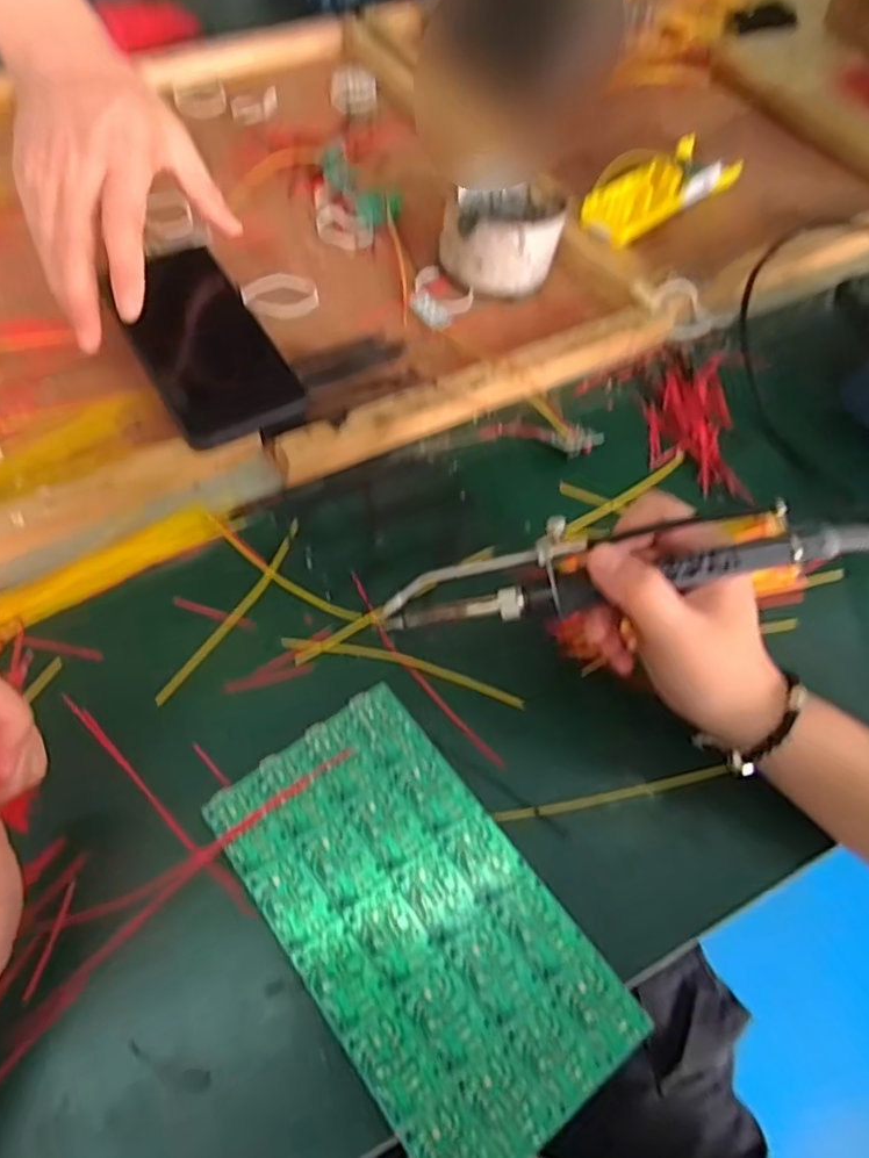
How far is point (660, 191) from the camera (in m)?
0.54
